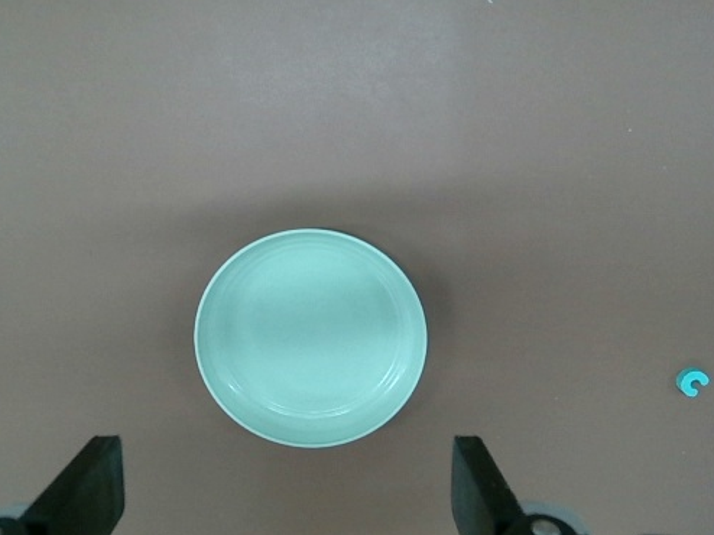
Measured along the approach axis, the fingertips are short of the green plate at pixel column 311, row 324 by 12.8 inches.
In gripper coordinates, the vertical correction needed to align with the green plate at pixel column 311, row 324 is 1.7 inches down.
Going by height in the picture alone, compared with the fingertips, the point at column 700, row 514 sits lower.
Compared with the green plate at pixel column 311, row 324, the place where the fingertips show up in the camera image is lower.
